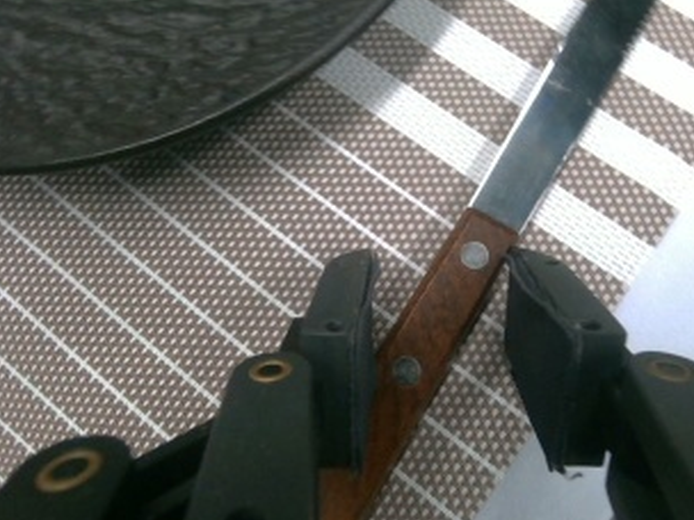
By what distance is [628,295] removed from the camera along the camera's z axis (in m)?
0.109

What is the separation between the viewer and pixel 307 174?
0.123 meters

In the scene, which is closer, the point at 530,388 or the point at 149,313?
the point at 530,388

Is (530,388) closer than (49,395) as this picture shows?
Yes

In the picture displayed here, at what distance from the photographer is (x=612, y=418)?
68 mm

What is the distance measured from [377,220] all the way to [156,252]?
0.054 metres

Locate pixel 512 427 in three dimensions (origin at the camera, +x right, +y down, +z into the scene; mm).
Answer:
(37, 37, 107)

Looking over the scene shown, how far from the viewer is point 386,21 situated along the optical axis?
12.7 cm

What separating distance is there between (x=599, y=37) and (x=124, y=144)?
11.2cm

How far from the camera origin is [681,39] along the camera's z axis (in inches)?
4.61

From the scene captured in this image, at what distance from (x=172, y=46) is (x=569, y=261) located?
103 mm

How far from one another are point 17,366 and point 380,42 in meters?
0.119

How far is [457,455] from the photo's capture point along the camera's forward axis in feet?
0.354

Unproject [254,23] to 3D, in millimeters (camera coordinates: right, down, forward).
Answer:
(-20, -52, 112)

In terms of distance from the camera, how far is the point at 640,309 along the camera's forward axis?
10.8 cm

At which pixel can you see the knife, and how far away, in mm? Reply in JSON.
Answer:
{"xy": [444, 320], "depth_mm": 96}

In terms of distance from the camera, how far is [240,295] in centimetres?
12.0

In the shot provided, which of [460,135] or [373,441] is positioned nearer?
[373,441]
